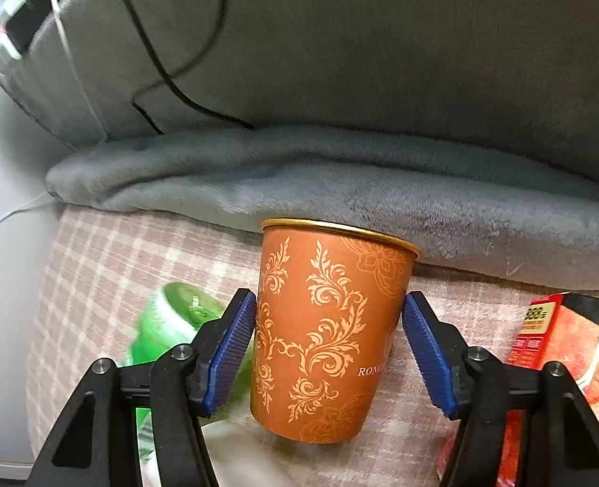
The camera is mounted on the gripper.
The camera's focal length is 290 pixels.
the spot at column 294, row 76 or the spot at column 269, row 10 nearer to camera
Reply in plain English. The spot at column 269, row 10 sits closer.
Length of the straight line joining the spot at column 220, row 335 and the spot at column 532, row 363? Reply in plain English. It comes to 11.5 cm.
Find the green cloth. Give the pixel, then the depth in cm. The camera can't see the green cloth from here.
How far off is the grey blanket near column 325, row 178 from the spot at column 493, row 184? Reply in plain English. Straight line: 8.2 cm.
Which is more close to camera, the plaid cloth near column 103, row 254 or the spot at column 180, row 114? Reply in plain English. The spot at column 180, row 114, I think.
